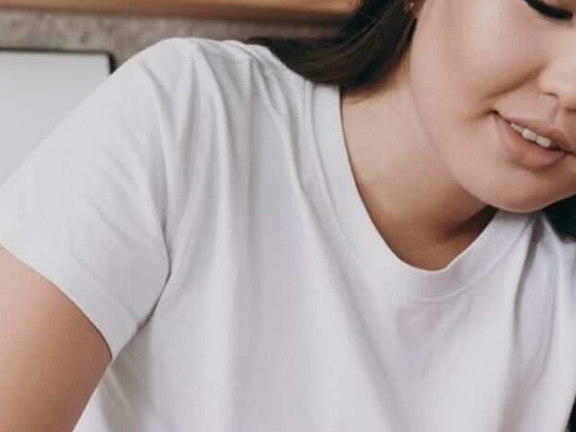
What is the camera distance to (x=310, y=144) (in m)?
1.27

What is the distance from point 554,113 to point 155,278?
31cm

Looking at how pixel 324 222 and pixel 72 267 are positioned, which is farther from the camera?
pixel 324 222

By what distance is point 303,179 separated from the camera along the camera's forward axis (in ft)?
4.13

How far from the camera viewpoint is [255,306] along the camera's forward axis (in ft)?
3.97

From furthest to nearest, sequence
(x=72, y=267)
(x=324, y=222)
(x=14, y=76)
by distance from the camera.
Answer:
1. (x=14, y=76)
2. (x=324, y=222)
3. (x=72, y=267)

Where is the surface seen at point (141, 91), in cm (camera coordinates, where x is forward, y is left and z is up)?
(117, 11, 9)

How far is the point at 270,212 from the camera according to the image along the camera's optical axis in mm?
1236

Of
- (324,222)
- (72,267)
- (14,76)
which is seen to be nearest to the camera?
(72,267)

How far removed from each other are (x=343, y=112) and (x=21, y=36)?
44.8 inches

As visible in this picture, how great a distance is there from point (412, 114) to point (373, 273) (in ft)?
0.44

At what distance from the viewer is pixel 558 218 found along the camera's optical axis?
1.34m

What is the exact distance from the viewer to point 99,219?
42.2 inches

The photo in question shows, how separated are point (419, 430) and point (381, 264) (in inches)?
5.4

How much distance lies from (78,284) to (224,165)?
0.21 meters

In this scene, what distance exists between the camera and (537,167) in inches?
43.3

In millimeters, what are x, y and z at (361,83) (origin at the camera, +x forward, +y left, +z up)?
(1307, -61, 110)

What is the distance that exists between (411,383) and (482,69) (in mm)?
302

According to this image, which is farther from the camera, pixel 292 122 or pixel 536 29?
pixel 292 122

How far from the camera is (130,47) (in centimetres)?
239

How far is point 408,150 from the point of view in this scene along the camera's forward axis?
126 cm

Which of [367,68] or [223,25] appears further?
[223,25]

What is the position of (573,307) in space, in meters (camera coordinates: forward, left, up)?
(1.32, -0.24, -0.08)
